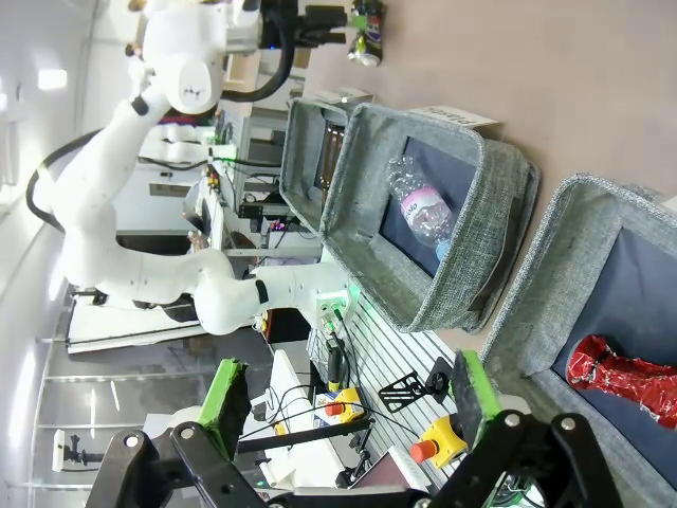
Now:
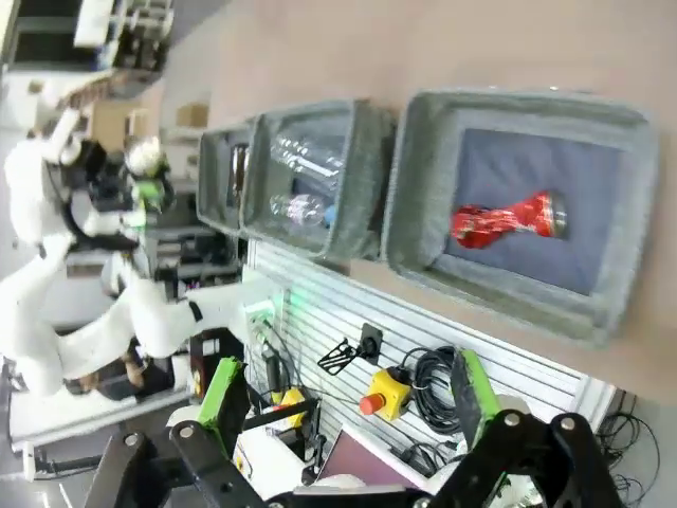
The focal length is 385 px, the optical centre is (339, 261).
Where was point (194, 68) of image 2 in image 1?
out of view
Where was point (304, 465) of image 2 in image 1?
[342, 468]
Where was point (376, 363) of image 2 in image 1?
[441, 402]
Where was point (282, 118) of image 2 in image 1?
[388, 117]
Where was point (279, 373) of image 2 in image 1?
[340, 364]
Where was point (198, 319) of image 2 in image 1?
[263, 300]
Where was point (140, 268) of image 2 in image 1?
[225, 199]
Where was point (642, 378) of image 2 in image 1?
out of view
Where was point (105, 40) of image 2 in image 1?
out of view
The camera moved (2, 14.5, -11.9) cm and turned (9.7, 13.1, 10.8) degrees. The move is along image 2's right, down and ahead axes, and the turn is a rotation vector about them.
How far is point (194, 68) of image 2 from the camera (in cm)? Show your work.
In image 1: out of view, so can't triangulate
Estimated depth ≈ 331.1 cm
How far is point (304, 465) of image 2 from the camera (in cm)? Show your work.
In image 1: (342, 468)
Lens distortion: too large to triangulate
Estimated depth ≈ 88.1 cm
